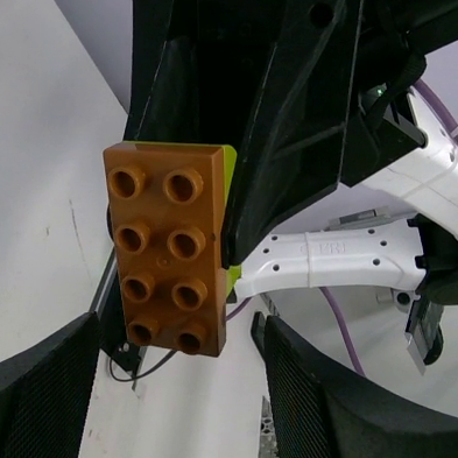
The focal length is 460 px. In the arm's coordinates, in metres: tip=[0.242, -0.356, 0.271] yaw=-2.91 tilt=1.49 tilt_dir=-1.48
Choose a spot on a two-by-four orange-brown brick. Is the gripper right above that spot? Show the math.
Two-by-four orange-brown brick: at (167, 247)
Going straight down, the gripper lands: left of the image
Error right in the image ≈ -0.028 m (measured in the arm's xy plane; from this camera angle, the point appears right of the landing spot)
Error up in the image ≈ 0.009 m
Image right, in the arm's axes = (cos(yaw), sin(yaw)) = (cos(-2.91), sin(-2.91)) = (-0.973, -0.230)
Image up, in the arm's axes = (-sin(yaw), cos(yaw)) = (0.230, -0.973)
Move = error right × image right + error up × image up = -0.028 × (-0.973, -0.230) + 0.009 × (0.230, -0.973) = (0.029, -0.002) m
Target = tip + move = (0.242, -0.356) + (0.029, -0.002) = (0.271, -0.358) m
Distance to move = √(0.029² + (-0.002)²) = 0.029 m
Lined up (within 0.02 m)? 0.029 ≥ 0.02, so no
